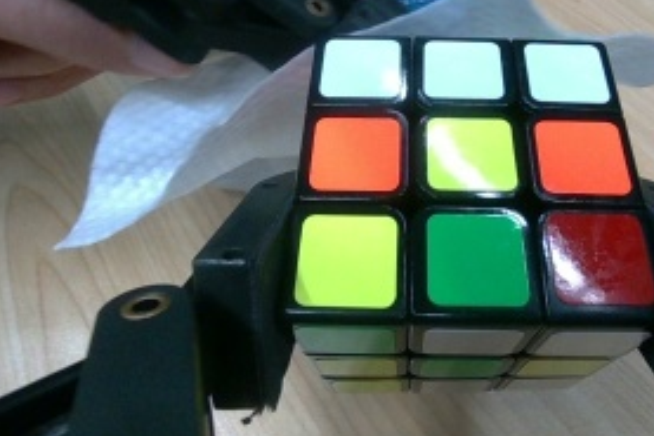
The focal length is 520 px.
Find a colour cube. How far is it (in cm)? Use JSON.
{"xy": [473, 286], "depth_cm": 6.6}
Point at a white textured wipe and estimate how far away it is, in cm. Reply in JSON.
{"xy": [201, 128], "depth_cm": 12.9}
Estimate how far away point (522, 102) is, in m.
0.079
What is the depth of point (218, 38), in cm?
10.9
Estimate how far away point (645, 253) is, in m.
0.075
